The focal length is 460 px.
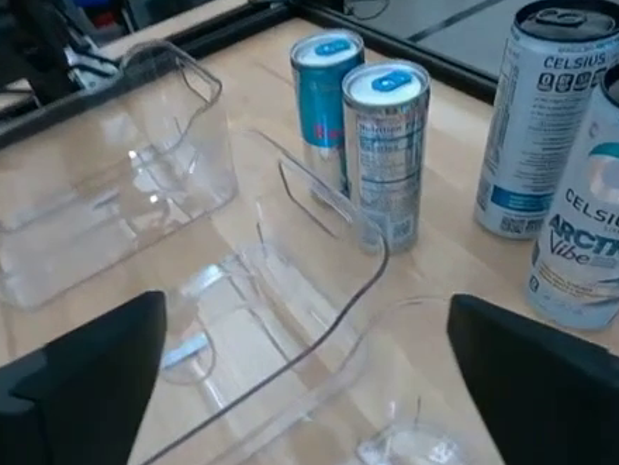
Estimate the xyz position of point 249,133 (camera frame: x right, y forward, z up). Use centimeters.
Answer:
(-6.6, 49.4, 10.8)

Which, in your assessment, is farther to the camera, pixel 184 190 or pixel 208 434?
pixel 184 190

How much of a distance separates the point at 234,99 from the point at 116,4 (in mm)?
1935

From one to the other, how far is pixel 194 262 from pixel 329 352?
0.459 feet

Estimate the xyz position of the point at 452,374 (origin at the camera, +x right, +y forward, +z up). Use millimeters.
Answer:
(87, 293, -88)

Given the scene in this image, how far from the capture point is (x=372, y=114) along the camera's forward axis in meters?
0.28

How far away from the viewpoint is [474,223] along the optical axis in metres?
0.37

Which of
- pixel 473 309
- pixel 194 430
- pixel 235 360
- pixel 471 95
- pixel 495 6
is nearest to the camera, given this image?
pixel 473 309

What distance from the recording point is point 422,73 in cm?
28.3

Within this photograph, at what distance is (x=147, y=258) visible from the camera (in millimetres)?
387

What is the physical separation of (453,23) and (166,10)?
4.684 ft

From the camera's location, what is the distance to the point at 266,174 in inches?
17.46

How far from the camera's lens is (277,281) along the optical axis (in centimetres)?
35.5

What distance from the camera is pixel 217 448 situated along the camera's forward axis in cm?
27.4

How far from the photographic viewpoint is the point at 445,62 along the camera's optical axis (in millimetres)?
510

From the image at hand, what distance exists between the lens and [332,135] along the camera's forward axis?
1.134ft

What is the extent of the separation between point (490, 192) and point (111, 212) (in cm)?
33.5

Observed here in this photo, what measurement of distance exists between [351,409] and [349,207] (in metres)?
0.15

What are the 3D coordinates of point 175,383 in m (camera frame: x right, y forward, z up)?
(-0.092, 0.305, -0.103)

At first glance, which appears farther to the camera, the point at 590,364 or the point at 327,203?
the point at 327,203

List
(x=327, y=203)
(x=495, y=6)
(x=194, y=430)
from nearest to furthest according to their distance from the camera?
(x=194, y=430) → (x=327, y=203) → (x=495, y=6)

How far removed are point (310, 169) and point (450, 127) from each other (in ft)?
0.51
